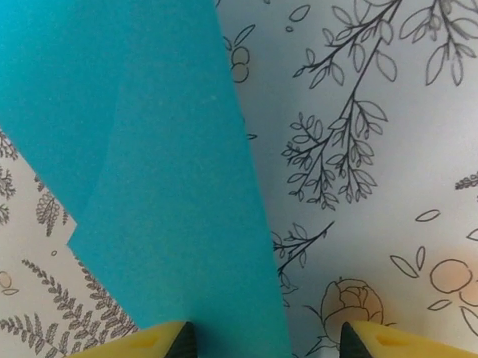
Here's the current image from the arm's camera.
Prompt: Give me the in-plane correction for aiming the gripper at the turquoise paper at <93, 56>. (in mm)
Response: 49 left; 60 up

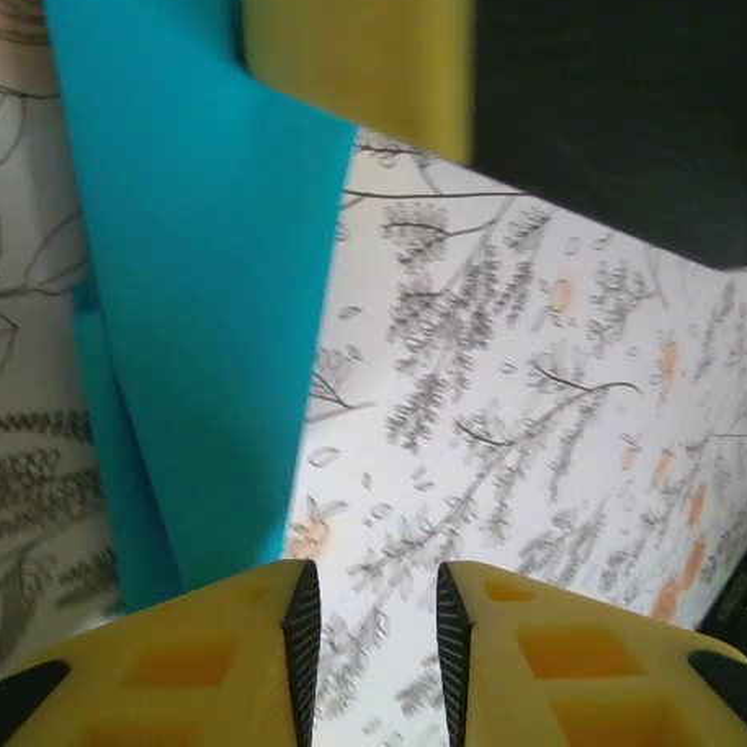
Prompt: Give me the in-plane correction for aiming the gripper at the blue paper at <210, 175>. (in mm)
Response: 24 left; 56 up

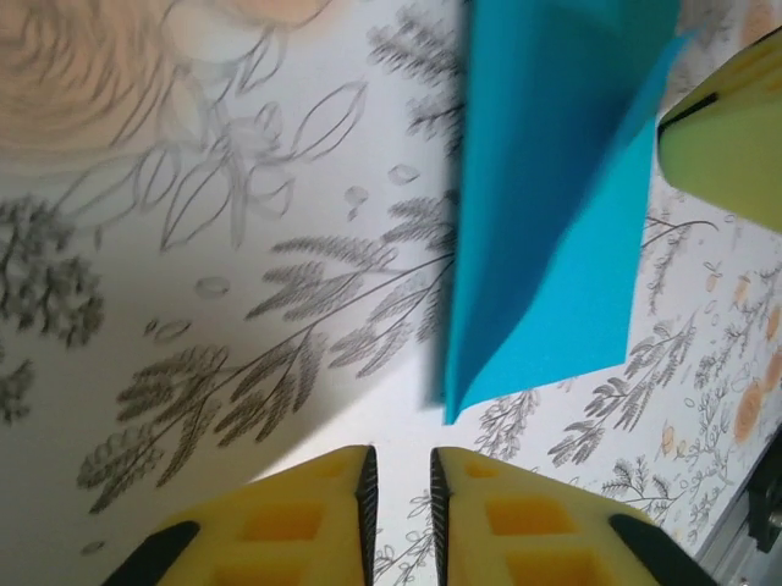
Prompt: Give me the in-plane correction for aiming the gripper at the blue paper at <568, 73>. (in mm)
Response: 46 right; 70 up

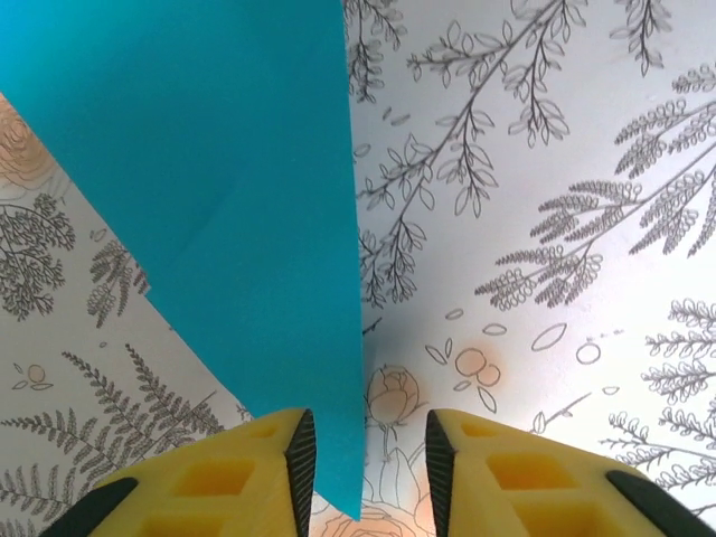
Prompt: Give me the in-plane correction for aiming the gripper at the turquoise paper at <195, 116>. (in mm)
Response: 56 left; 55 up

